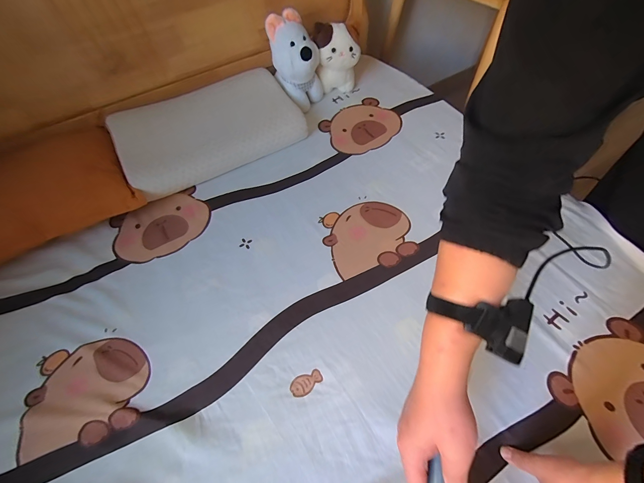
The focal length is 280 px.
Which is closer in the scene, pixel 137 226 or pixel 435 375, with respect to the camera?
pixel 435 375

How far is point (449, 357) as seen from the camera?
28.7 cm

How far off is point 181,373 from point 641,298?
33.22 inches

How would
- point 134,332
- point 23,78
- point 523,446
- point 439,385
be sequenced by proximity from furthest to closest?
point 23,78, point 134,332, point 523,446, point 439,385

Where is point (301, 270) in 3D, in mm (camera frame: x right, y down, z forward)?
(-45, 62, 600)

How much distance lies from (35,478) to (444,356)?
61.8 centimetres

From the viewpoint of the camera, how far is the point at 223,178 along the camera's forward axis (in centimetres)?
74.2

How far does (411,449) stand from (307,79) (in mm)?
862

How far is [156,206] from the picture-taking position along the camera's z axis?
0.689 metres

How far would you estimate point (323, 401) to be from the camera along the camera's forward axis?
1.537ft

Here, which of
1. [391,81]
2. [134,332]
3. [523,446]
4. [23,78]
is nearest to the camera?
[523,446]

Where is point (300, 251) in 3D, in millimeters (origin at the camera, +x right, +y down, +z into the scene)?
(-48, 22, 625)

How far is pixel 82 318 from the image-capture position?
0.551 m

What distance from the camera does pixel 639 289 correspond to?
1.703 ft

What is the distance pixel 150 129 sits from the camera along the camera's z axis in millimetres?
680

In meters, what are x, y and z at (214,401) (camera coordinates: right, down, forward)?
(-0.183, 0.272, 0.474)

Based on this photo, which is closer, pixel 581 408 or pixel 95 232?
pixel 581 408

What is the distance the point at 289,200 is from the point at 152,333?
40.5 centimetres

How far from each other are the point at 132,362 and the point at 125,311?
0.106m

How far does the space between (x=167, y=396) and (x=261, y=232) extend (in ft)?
1.172

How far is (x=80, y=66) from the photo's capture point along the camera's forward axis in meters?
0.632

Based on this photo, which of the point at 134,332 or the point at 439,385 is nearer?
the point at 439,385

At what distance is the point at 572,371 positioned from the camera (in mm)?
467
